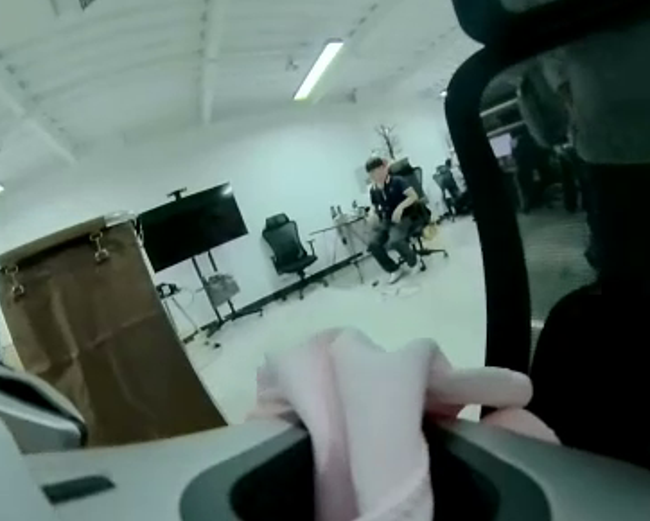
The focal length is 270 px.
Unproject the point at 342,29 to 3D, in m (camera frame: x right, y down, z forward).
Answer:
(0.111, -2.746, 2.691)

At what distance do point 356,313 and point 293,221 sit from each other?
207.4 centimetres

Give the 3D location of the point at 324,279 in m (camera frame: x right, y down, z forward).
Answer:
(-0.018, 0.288, 4.167)

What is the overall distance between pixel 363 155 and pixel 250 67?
2.467m

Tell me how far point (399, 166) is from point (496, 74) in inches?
115.43

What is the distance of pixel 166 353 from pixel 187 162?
366.8 cm

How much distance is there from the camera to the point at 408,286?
258.9 centimetres

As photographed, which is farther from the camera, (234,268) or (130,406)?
(234,268)

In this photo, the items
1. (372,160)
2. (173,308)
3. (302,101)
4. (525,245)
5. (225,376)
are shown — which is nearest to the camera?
(525,245)

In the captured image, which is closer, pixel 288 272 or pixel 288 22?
pixel 288 22

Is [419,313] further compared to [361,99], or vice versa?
[361,99]

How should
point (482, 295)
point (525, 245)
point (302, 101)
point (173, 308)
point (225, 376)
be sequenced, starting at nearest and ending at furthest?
point (525, 245) < point (482, 295) < point (225, 376) < point (173, 308) < point (302, 101)

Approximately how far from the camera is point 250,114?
155.46 inches

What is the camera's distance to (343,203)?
4.592 metres

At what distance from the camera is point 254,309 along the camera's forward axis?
381.8 cm

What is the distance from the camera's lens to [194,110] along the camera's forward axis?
351.5 cm

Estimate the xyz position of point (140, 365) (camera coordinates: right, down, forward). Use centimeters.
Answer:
(-47.7, 26.2, 62.2)

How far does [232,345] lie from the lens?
2.823 m

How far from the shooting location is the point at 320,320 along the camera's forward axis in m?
2.603

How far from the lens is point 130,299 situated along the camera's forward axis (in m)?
0.632

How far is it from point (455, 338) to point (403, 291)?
3.467ft

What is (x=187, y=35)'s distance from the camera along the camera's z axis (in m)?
2.075

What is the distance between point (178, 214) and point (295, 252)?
164.9 cm
